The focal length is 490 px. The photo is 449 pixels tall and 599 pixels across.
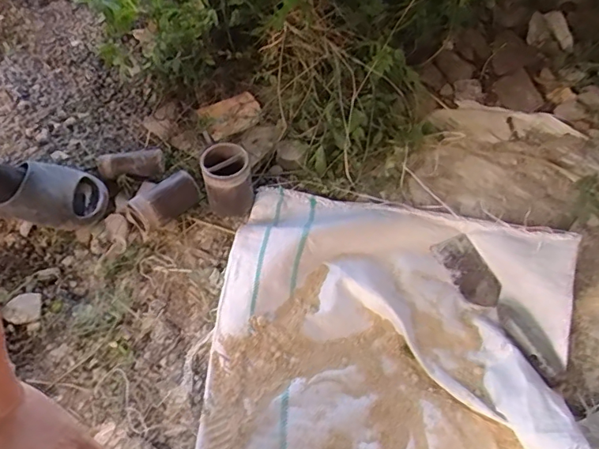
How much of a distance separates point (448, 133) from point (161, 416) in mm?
690

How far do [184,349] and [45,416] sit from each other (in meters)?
0.34

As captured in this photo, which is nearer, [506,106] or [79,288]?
[79,288]

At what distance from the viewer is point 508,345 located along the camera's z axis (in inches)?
27.94

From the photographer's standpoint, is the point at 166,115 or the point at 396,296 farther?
the point at 166,115

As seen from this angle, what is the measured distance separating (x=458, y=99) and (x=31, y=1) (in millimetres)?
948

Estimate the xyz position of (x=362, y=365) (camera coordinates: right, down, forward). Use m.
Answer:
(0.088, 0.198, 0.693)

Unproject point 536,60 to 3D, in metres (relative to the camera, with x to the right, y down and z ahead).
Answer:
(0.485, -0.336, 1.014)

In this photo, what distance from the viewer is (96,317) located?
73.5 cm

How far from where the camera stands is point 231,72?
98.5cm

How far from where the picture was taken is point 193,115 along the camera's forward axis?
0.91 m

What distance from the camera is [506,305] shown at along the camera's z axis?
29.42 inches

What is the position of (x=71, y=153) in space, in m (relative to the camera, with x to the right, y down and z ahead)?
(-0.415, -0.129, 0.900)

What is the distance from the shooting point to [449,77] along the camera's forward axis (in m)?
1.07

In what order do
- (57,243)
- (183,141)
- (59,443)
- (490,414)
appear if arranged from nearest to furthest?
1. (59,443)
2. (490,414)
3. (57,243)
4. (183,141)

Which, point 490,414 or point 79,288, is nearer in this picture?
point 490,414

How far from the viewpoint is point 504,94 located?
1027mm

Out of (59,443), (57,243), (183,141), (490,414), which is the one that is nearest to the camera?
(59,443)

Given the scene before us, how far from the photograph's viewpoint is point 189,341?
2.339ft

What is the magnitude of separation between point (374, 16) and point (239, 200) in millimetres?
434

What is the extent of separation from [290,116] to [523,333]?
21.01 inches

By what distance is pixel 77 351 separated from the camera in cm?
70.2

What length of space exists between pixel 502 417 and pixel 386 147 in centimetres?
48.2
